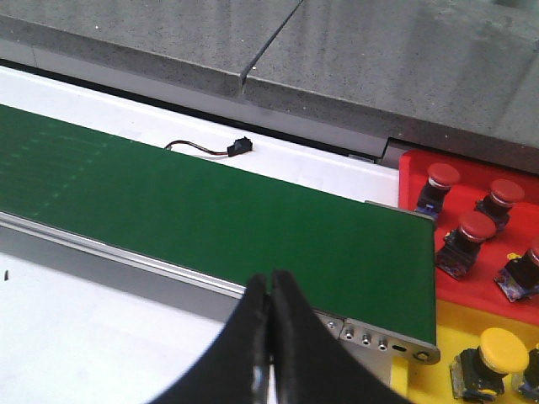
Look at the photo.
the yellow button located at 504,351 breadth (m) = 0.038
